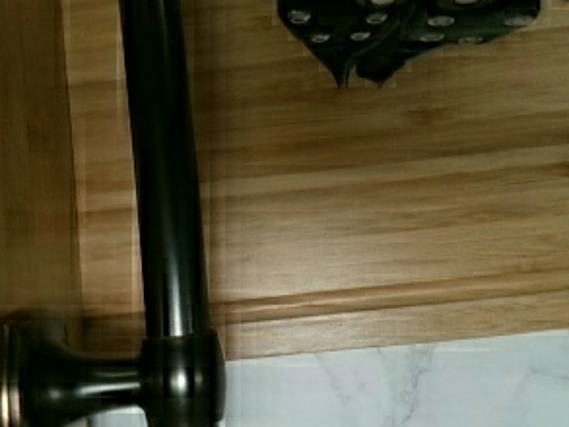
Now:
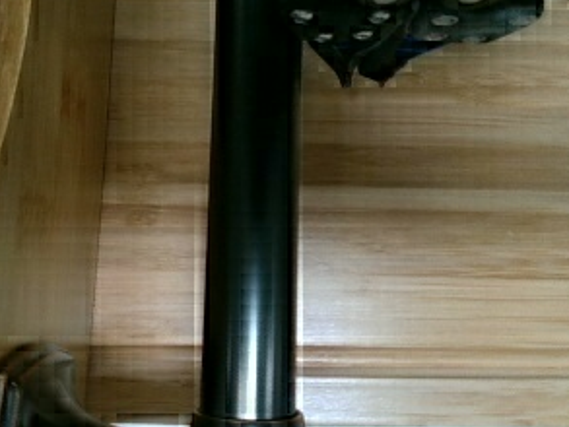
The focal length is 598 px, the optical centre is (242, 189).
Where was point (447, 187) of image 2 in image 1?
[310, 169]
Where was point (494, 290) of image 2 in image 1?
[351, 242]
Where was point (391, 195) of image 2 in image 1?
[268, 181]
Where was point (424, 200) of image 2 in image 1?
[293, 182]
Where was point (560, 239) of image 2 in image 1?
[397, 198]
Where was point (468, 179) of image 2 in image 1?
[325, 162]
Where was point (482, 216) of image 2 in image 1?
[337, 188]
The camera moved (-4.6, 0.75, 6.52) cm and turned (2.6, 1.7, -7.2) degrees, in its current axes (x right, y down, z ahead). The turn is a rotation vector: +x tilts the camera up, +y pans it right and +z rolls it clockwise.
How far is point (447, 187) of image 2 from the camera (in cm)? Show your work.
In image 1: (310, 169)
Lens distortion: small
With the camera's turn undone = (310, 169) rotated by (-2.6, -1.7, 7.2) degrees = (292, 204)
Parallax in x = 292 - 447 = -155 px
Pixels from centre = 292 - 242 = 50 px
Depth = (focal length × move right - pixels from centre × move ahead) / parallax = (598 × (-4.6) - 50 × 6.52) / (-155) = (-2750.8 - 326) / (-155) = -3076.8 / (-155) = 19.9 cm
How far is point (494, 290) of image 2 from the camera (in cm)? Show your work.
In image 1: (351, 242)
Lens distortion: small
With the camera's turn undone = (351, 242) rotated by (-2.6, -1.7, 7.2) degrees = (324, 281)
Parallax in x = 324 - 494 = -170 px
Pixels from centre = 324 - 242 = 82 px
Depth = (focal length × move right - pixels from centre × move ahead) / parallax = (598 × (-4.6) - 82 × 6.52) / (-170) = (-2750.8 - 534.64) / (-170) = -3285.44 / (-170) = 19.3 cm
